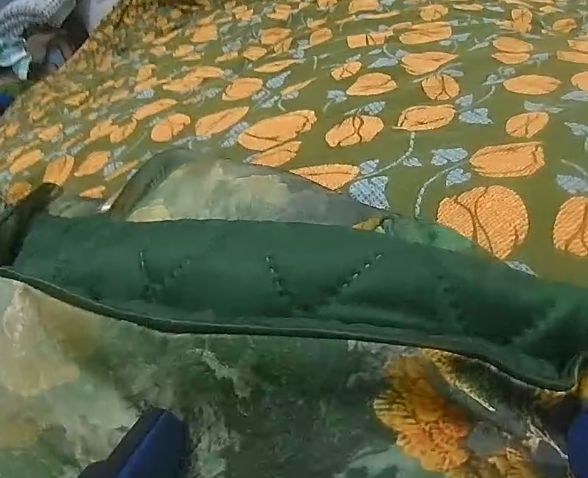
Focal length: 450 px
The z-distance from the camera to the bed located at [514, 82] is 249 mm.
The depth of the spot at [180, 333] is 120 mm.
The camera is separated from the spot at [418, 287] by 109 mm.
In this image, the depth of the spot at [533, 325] is roughly 99 mm.
The estimated depth of the spot at [148, 98] from the camera is 461 mm.
Along the camera's viewing axis, the spot at [359, 91] is 294 mm out.
The camera depth at the spot at [301, 74] is 360 mm.
